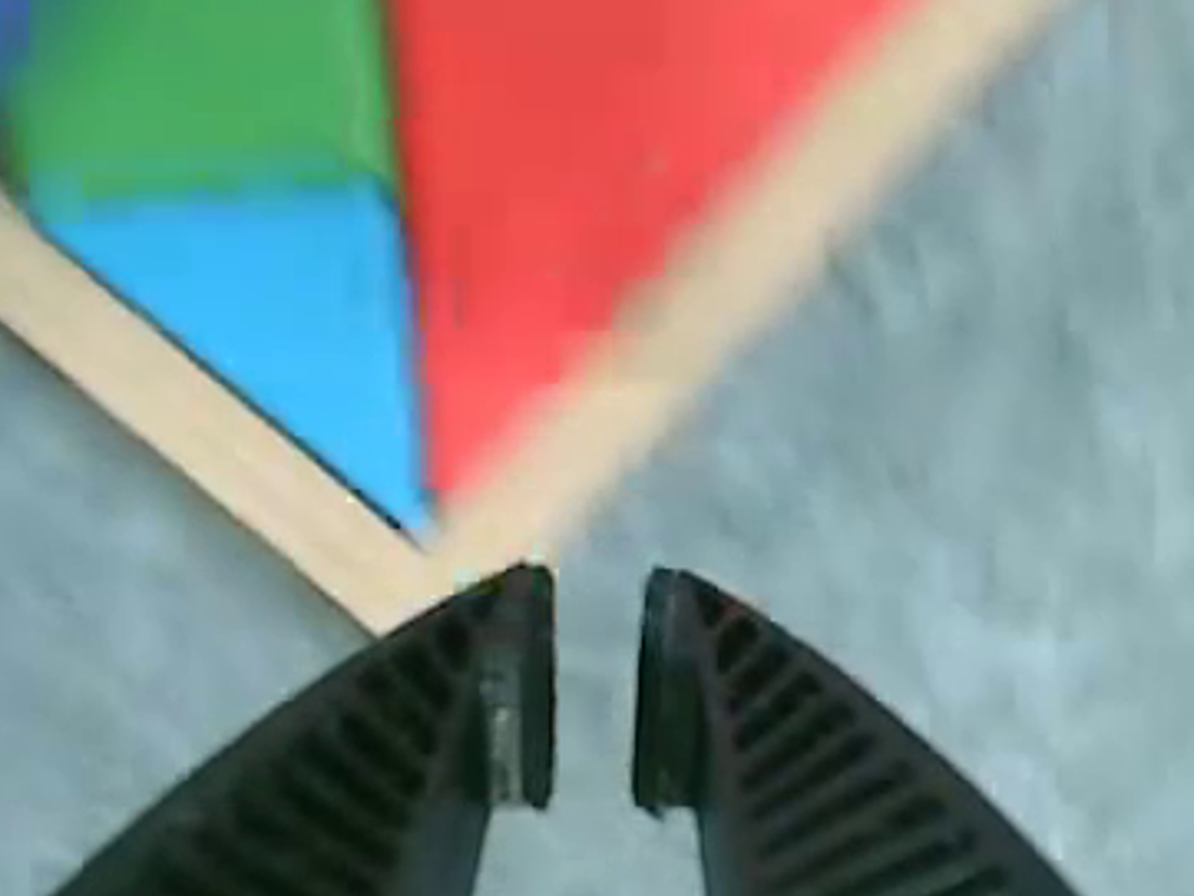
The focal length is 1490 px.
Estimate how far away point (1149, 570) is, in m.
0.163
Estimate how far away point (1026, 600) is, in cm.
16.3
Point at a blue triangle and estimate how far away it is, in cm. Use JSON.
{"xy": [276, 282], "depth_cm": 14.4}
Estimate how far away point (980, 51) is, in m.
0.144
